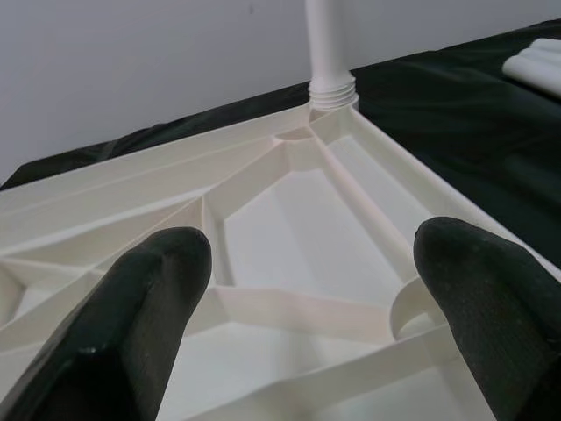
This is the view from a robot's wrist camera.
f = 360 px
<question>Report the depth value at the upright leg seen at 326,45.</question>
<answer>36.6 cm.</answer>
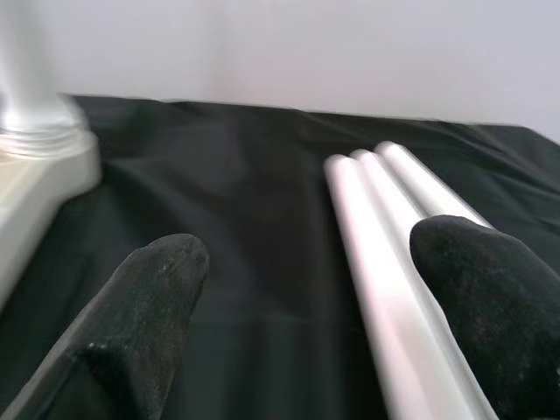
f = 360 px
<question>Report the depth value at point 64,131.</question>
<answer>25.8 cm.</answer>
